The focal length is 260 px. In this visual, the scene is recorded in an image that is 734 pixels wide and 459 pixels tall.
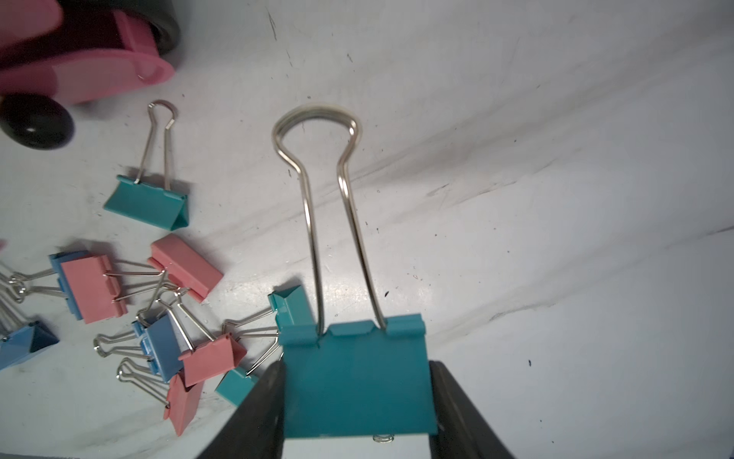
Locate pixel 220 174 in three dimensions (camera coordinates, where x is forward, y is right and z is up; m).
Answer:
(0.178, -0.095, 0.036)

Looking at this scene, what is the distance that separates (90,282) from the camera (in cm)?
19.4

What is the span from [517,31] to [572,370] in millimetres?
226

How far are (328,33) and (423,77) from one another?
0.062 meters

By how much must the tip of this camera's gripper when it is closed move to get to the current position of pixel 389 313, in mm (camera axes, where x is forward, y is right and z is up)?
(103, 24, -9)

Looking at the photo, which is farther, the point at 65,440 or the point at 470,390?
the point at 65,440

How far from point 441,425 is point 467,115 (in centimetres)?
15.4

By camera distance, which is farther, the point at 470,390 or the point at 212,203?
the point at 470,390

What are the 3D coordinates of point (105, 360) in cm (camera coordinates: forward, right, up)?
(22.6, -22.2, -10.7)

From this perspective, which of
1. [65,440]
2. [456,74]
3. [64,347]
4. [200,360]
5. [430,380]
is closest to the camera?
[430,380]

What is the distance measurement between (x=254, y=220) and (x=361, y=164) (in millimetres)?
85

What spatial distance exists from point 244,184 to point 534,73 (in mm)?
195

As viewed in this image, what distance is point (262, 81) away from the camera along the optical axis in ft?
0.534

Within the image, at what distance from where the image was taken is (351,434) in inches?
3.02

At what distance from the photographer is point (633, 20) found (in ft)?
0.473

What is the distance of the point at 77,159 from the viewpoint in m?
0.182

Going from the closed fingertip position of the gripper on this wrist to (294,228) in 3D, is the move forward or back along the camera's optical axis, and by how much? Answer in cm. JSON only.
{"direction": "forward", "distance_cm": 8.9}

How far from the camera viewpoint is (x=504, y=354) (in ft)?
0.651

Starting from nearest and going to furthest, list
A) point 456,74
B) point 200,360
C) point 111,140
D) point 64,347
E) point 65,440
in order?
point 456,74 → point 111,140 → point 200,360 → point 64,347 → point 65,440

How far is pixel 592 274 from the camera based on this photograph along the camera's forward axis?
0.179m

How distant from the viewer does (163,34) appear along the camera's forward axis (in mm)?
147

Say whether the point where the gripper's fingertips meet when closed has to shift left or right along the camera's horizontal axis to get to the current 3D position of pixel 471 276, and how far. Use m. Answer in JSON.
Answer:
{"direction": "right", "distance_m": 0.082}

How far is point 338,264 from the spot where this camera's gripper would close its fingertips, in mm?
99

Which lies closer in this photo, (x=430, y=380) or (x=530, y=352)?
(x=430, y=380)

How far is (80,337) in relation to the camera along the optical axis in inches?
8.70

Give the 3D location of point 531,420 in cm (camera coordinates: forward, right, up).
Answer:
(21.2, 14.4, -14.6)

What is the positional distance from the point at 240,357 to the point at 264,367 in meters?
0.022
